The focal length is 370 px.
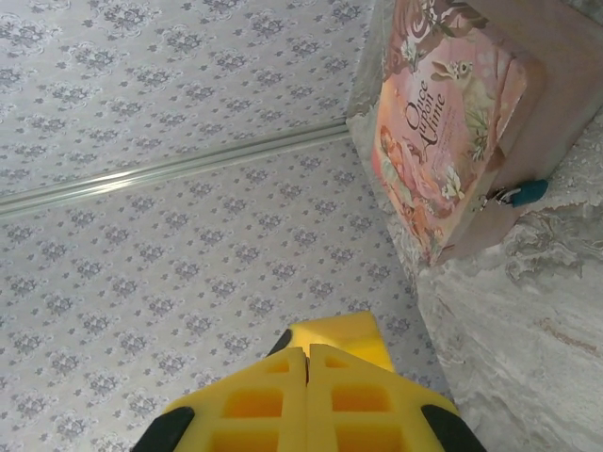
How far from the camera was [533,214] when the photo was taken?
14.00 inches

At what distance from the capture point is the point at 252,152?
832 millimetres

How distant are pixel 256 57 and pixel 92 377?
0.65 meters

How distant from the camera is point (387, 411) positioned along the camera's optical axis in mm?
68

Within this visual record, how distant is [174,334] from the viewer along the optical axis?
0.72m

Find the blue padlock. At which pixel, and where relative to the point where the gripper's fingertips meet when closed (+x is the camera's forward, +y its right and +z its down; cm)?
(527, 192), offset (22.1, 19.2, -6.4)

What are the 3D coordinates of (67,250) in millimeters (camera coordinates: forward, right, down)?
(762, -493, 51)

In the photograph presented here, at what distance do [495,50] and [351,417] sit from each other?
0.845 ft

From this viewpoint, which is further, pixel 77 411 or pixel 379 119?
pixel 77 411

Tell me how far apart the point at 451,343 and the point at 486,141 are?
43.0cm

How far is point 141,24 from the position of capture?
18.95 inches

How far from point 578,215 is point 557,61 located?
0.14 metres

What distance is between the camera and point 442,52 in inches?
11.39

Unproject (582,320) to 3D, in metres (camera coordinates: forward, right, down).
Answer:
(0.332, 0.255, 0.087)

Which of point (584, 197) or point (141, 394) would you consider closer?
point (584, 197)

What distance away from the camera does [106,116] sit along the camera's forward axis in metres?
0.63

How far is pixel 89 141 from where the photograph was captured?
0.68 metres

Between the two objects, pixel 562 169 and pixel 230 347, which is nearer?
pixel 562 169
